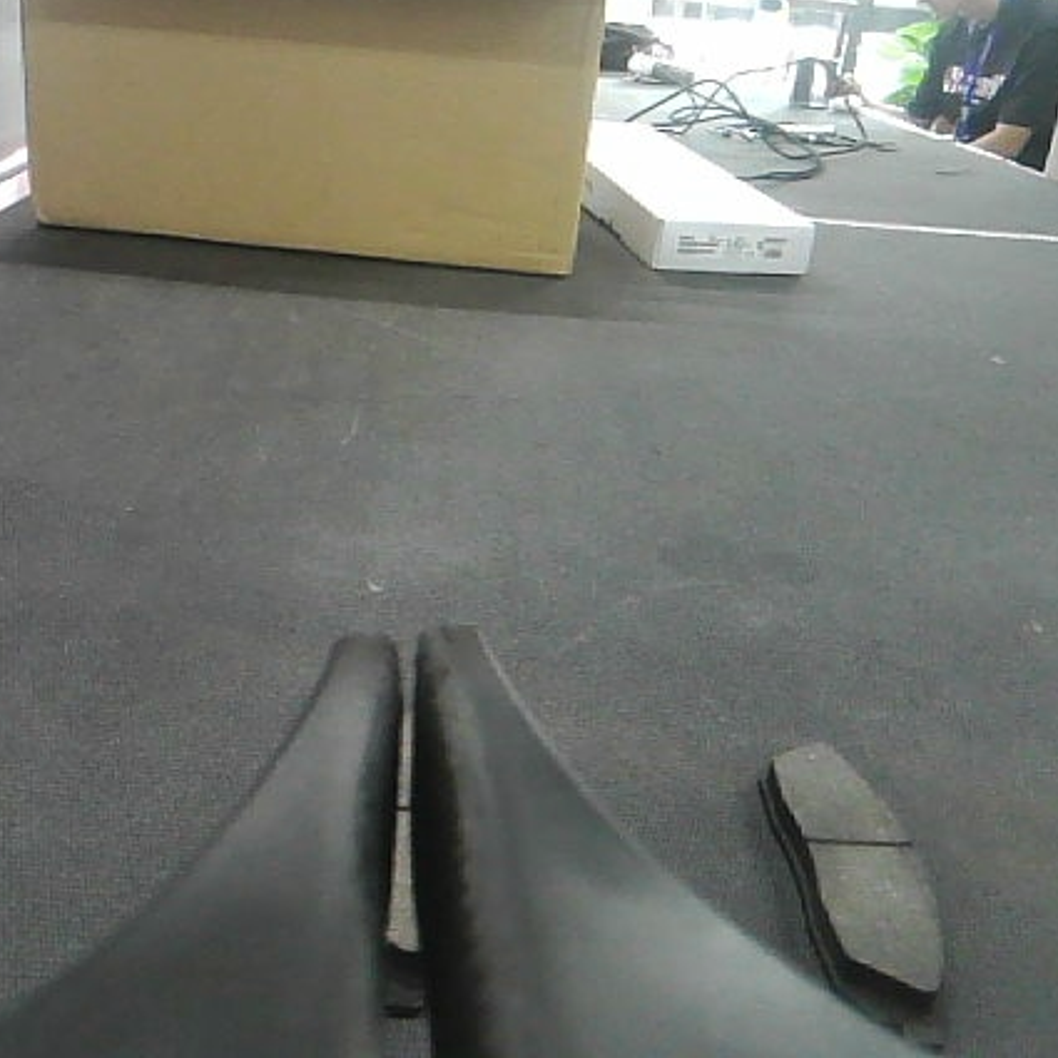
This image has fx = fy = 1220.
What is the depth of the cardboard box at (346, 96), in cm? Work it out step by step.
Real span ≈ 45.1 cm
Opposite edges: (25, 67), (588, 118)
Span in the image = √((588 - 25)² + (118 - 67)²) = 565 px
Depth = focal length × real span / span in the image = 1220 × 45.1 / 565 = 97.4 cm
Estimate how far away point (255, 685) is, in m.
0.439
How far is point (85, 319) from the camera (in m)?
0.823
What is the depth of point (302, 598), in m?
0.497
